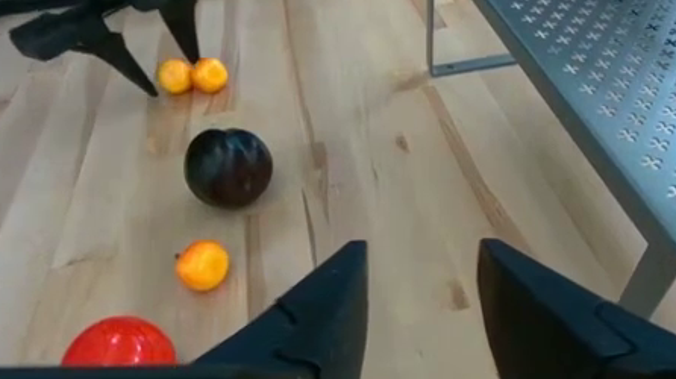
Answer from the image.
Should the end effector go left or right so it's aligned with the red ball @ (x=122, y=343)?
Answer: Left.
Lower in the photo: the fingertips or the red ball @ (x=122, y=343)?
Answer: The red ball @ (x=122, y=343).
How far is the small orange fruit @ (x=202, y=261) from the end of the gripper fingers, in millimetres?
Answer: Approx. 231 millimetres.
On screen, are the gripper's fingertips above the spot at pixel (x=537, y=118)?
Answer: No.
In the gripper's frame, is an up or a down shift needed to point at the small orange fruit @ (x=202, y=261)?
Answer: Down.
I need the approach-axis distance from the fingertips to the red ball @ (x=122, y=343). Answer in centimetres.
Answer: Approx. 10.7 centimetres.
